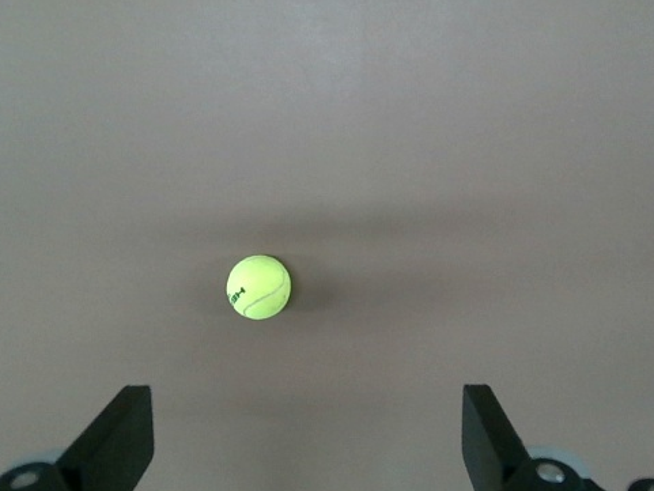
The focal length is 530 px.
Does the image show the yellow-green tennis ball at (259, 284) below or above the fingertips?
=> above
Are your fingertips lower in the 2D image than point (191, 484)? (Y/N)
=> N
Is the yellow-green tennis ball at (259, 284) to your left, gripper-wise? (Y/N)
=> Y
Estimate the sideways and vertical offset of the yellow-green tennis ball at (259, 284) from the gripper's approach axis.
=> left: 7.5 cm, then down: 5.9 cm
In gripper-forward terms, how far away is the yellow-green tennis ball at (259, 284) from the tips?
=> 36.5 cm
